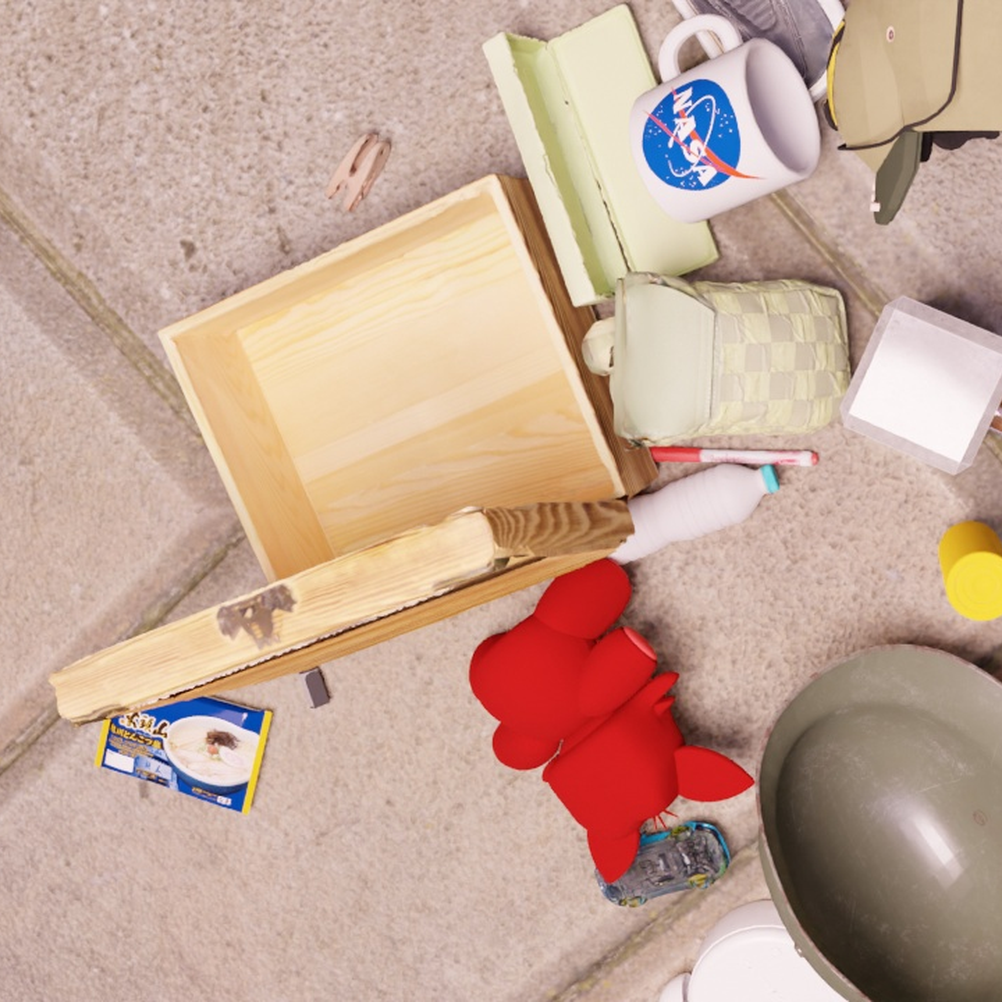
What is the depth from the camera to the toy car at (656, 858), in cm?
96.4
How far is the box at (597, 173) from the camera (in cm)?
86.4
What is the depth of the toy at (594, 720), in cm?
90.6
